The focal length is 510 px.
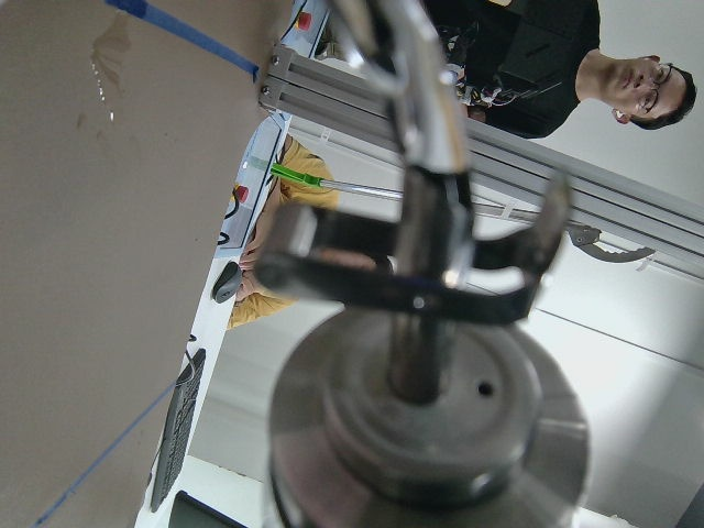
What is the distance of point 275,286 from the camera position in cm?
12.6

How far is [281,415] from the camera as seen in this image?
149mm

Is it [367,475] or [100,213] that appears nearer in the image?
[367,475]

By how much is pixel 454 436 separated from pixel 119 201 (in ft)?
0.98

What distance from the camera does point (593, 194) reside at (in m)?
0.56

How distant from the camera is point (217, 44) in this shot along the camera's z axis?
41.4 centimetres

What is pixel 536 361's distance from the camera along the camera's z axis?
160 millimetres

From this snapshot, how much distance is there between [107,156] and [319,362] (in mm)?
234

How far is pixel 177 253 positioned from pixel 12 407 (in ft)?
0.72

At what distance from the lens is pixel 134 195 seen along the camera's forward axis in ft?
1.22

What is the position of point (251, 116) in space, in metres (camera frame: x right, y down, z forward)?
(-0.113, -0.162, 0.563)

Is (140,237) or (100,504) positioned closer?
(140,237)

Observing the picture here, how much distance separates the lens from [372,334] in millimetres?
159

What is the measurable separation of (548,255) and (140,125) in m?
0.29

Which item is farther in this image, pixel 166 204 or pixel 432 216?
pixel 166 204

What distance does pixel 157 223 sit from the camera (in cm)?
43.0

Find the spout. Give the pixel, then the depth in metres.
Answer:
(422, 221), 0.130 metres

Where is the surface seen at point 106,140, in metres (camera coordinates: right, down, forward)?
(-0.150, -0.074, 0.308)
